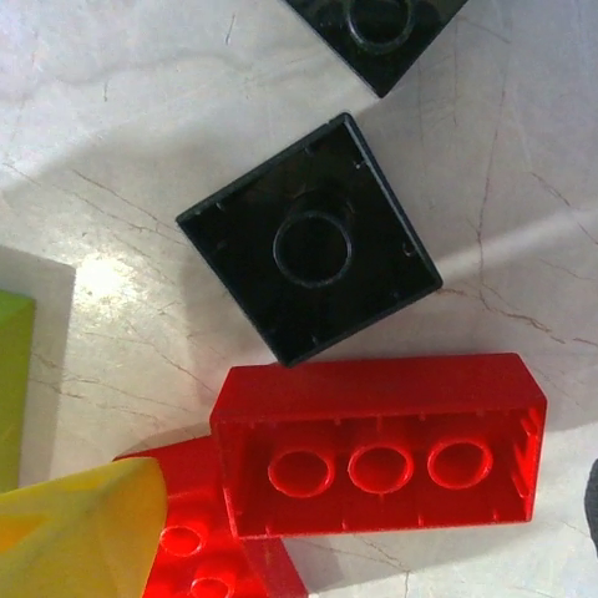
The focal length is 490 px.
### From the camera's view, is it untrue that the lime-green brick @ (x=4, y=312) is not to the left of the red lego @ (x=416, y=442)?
Yes

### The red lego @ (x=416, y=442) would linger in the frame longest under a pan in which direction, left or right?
Right

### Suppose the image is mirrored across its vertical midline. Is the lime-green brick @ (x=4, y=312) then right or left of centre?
Right

